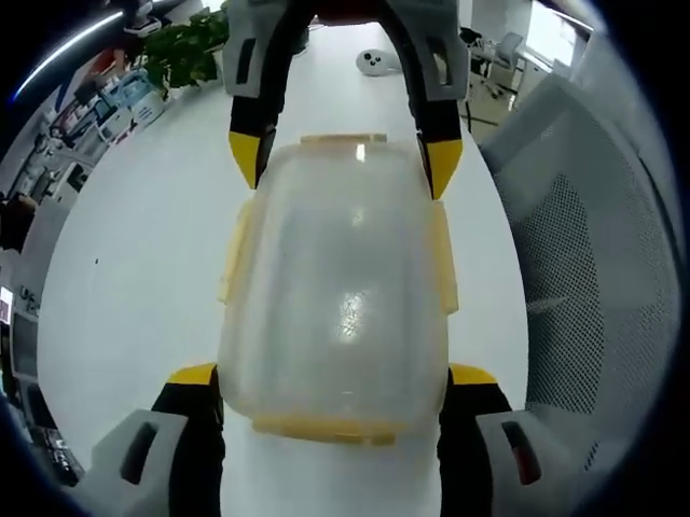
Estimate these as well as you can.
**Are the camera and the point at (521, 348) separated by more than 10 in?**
No

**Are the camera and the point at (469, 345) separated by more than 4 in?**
Yes

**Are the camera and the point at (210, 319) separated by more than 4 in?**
Yes

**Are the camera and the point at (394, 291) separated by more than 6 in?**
No

